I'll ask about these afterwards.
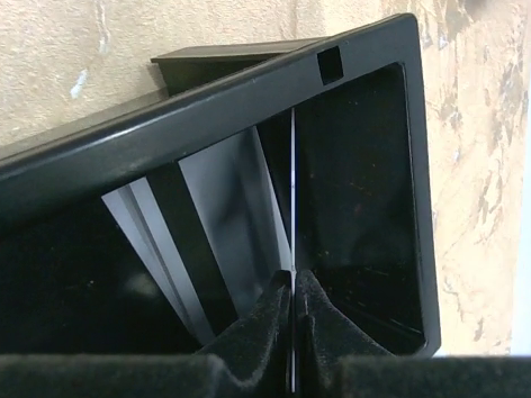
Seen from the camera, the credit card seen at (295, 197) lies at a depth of 17.5 cm.
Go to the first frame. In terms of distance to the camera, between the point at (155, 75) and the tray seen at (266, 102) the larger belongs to the point at (155, 75).
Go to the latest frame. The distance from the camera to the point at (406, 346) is 14.6 cm.
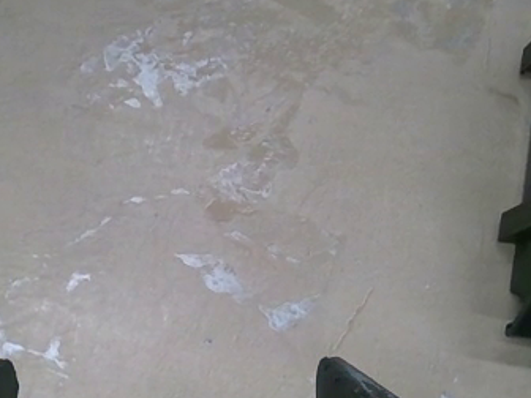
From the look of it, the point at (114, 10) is 34.2 cm from the camera.
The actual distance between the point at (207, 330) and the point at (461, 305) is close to 12.8 cm.
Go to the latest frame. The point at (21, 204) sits 31.1 cm from the camera.
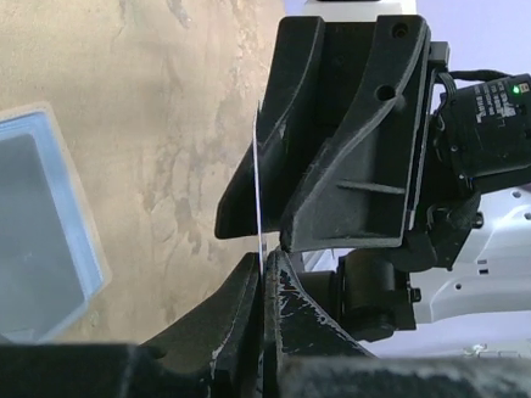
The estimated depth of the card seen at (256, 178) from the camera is 16.5 cm.
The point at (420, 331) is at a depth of 75.4 cm.
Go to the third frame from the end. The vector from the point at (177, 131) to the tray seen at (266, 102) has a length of 2.0 cm.
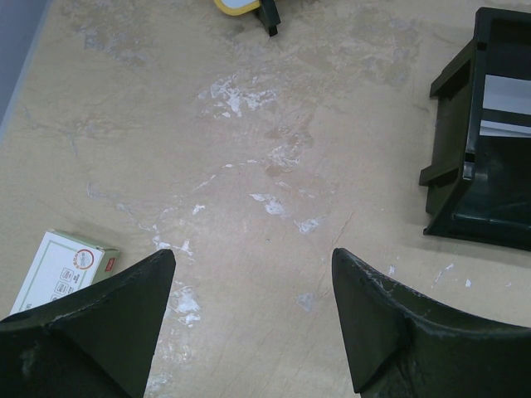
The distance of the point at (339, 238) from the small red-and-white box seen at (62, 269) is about 24.6 cm.
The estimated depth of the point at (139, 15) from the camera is 34.3 cm.
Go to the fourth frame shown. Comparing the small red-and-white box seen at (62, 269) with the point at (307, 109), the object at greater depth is the point at (307, 109).
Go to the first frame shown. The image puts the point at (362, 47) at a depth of 10.2 cm.
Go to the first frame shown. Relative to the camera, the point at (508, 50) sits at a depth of 30.3 cm.
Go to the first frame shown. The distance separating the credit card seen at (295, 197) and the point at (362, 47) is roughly 8.1 cm.
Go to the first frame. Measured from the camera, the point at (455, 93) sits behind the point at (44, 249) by 13.3 cm.
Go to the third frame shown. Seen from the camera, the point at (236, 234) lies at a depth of 16.9 cm.
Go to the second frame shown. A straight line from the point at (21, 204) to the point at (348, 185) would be 17.0 cm long.
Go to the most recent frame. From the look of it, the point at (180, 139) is 32.2 cm from the camera.
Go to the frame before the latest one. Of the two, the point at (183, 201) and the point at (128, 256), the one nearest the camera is the point at (128, 256).
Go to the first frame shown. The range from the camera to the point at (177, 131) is 7.9 cm.
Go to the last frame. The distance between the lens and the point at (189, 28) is 33.9 cm.
